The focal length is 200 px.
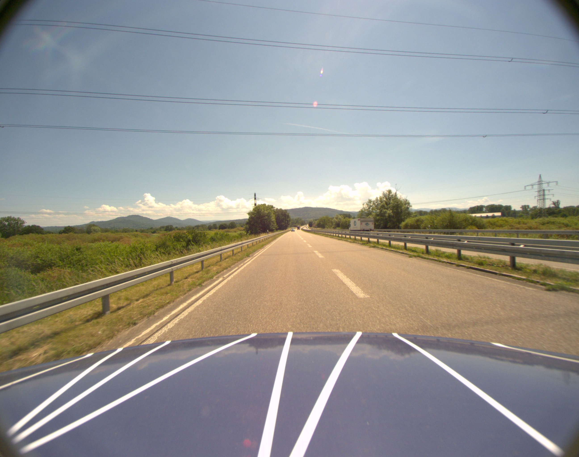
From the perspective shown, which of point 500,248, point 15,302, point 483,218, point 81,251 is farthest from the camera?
point 483,218

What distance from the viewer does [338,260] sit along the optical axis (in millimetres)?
9924

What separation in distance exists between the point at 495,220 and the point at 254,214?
184ft

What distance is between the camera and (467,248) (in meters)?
7.57

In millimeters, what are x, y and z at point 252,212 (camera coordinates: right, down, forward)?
(-11164, -5287, 60129)

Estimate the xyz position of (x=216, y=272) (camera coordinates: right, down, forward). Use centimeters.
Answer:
(-285, 160, 784)

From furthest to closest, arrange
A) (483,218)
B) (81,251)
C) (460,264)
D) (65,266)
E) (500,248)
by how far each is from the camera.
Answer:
(483,218) > (81,251) > (65,266) > (460,264) > (500,248)

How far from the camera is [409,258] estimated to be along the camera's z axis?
1003 centimetres

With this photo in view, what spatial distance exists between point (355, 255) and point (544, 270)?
22.3 ft

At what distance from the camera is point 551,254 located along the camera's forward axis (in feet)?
18.4

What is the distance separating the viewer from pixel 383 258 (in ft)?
33.4

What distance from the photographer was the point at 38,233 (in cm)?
5597

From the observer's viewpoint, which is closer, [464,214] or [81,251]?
[81,251]

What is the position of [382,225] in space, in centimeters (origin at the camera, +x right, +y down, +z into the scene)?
(2720, -160, 5994)

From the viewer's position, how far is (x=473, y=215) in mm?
40991

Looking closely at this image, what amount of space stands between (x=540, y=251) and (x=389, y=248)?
764cm

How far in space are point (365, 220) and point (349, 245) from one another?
21.1m

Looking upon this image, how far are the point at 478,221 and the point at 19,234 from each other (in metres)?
114

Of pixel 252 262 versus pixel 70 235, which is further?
pixel 70 235

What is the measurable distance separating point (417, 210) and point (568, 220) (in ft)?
85.5

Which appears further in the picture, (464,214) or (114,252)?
(464,214)

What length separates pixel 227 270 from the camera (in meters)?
8.13

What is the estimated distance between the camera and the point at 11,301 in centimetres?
563
